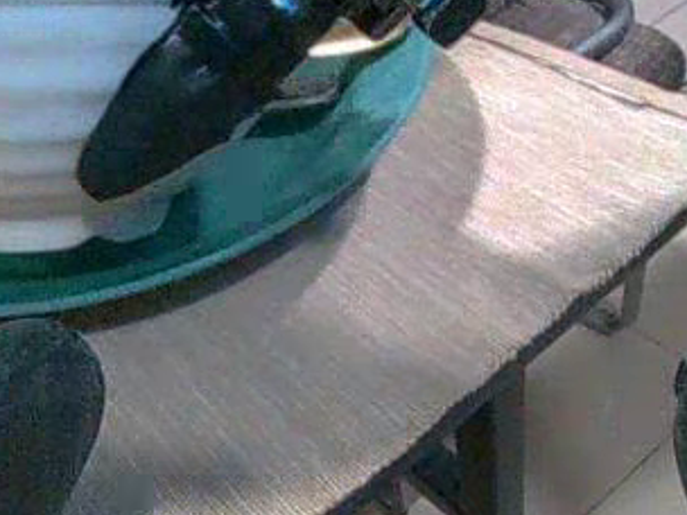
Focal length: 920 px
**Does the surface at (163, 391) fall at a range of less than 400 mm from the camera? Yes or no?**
Yes.

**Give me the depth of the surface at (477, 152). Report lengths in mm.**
308 mm.

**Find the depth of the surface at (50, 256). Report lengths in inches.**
10.1 in.

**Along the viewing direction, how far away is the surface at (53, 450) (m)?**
0.085 m.

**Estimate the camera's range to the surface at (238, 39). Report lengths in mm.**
194 mm.

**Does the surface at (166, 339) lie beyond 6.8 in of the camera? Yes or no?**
Yes.

